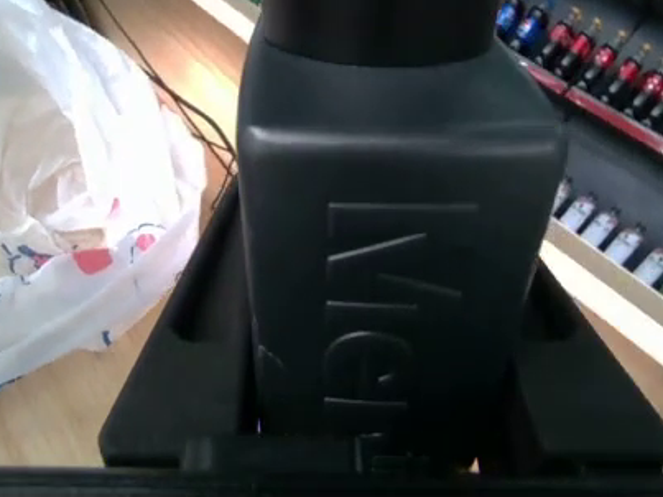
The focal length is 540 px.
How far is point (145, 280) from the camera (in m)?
0.285
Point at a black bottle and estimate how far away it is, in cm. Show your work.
Pixel: (400, 125)
Endpoints: (241, 185), (556, 185)
Size in the image = 556 - 241 = 315 px
True size ≈ 3.5 cm
Distance from the camera = focal length × true size / size in the image = 540 × 3.5 / 315 = 6.0 cm
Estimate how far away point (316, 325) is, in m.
0.069
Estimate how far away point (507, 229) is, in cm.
6.1
